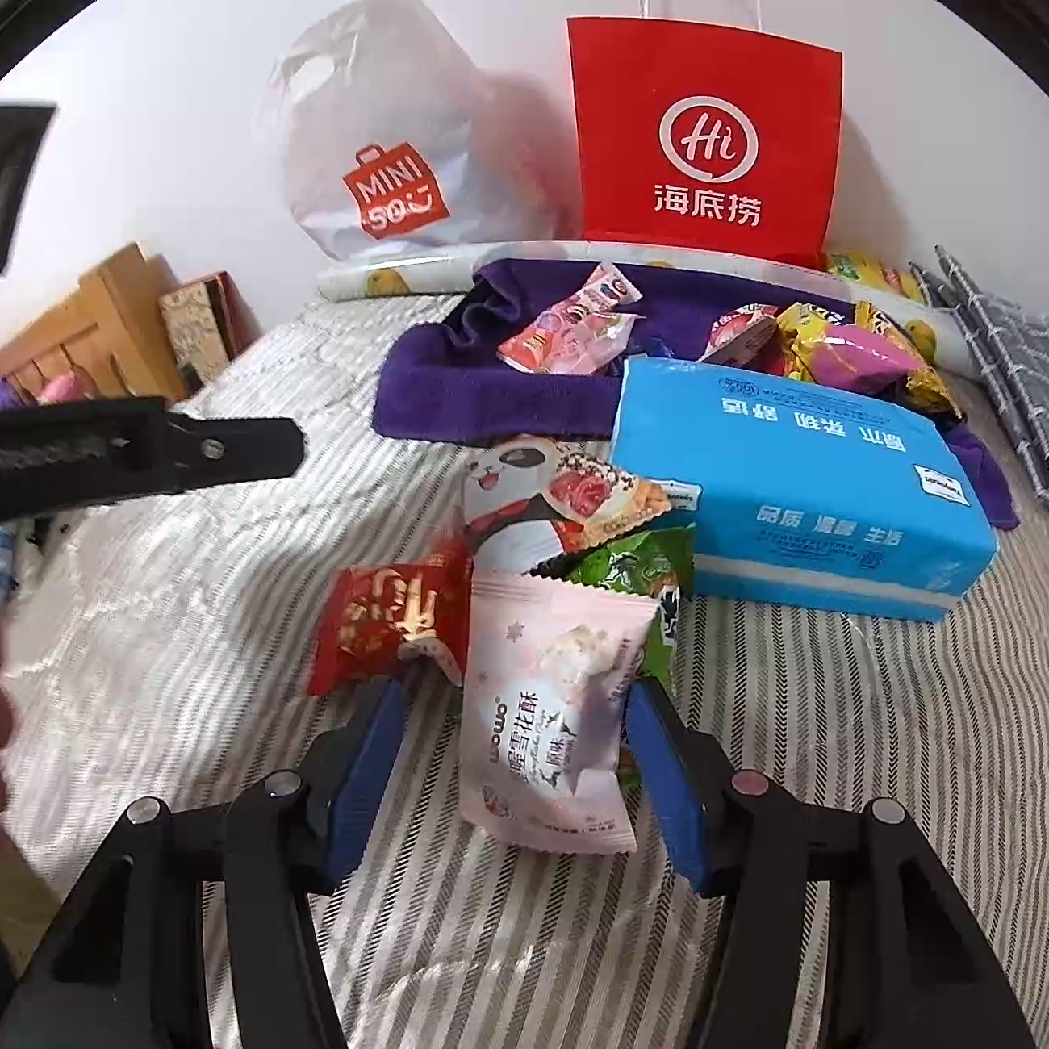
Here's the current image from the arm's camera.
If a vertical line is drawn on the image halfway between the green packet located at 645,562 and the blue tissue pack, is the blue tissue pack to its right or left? Right.
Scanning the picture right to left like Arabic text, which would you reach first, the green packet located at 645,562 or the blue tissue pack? The blue tissue pack.
